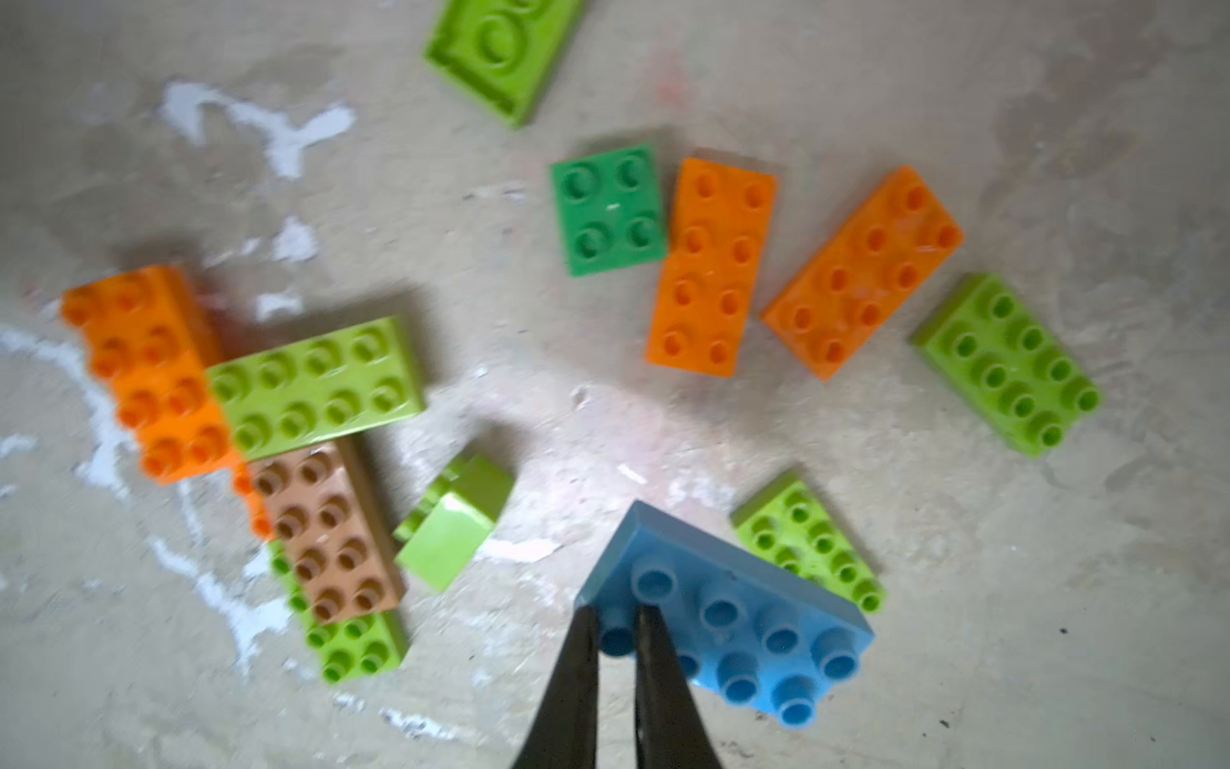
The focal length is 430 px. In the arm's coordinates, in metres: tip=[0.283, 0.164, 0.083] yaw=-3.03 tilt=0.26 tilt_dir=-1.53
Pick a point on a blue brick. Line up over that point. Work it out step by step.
Blue brick: at (733, 620)
Going straight down, the gripper lands at: (611, 477)
Gap right in the image ≈ 0.026 m
Gap up in the image ≈ 0.004 m
Image right, in the arm's axes = (cos(yaw), sin(yaw)) = (cos(-3.03), sin(-3.03)) = (-0.994, -0.111)
Image up, in the arm's axes = (-sin(yaw), cos(yaw)) = (0.111, -0.994)
Move = gap right · image right + gap up · image up = 0.026 · (-0.994, -0.111) + 0.004 · (0.111, -0.994) = (-0.025, -0.007) m
Goal = tip + move = (0.283, 0.164) + (-0.025, -0.007) = (0.258, 0.157) m
Length of the move = √((-0.025)² + (-0.007)²) = 0.026 m
Lined up already (within 0.02 m)? 0.026 ≥ 0.02, so no
